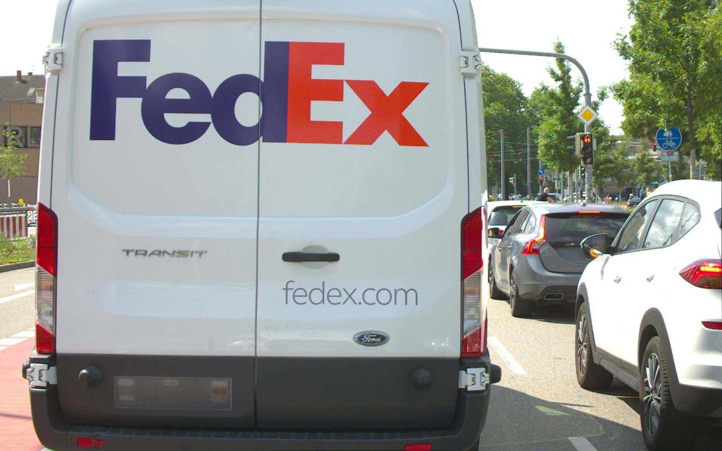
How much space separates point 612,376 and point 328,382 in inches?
209

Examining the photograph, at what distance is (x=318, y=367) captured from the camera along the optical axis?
5285 mm

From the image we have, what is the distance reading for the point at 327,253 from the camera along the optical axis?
5.30m

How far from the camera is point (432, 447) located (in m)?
5.22

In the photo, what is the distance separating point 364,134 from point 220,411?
4.19 ft

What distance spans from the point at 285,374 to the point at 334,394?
22 centimetres

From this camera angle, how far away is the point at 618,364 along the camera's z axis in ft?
30.9

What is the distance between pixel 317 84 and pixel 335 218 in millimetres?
555

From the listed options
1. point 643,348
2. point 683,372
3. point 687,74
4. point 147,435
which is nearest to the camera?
point 147,435

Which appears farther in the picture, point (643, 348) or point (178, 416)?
point (643, 348)

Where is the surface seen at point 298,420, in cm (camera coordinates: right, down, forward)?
(-24, 81, 524)

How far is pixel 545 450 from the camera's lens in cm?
787

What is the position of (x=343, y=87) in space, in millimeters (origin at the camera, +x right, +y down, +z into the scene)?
(-63, -556, 5396)

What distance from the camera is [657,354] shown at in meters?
7.88

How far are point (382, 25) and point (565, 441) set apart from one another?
375 centimetres

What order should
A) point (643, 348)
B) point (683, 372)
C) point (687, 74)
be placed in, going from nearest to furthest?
1. point (683, 372)
2. point (643, 348)
3. point (687, 74)

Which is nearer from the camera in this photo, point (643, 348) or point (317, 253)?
point (317, 253)

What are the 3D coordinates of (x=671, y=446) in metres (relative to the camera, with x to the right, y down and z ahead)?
(1.80, 1.29, 7.40)

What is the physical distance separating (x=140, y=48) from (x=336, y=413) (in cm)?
173

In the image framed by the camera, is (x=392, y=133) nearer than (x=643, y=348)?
Yes

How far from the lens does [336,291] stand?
529 centimetres

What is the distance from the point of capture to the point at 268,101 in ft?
17.6

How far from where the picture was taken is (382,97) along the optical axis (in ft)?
17.7
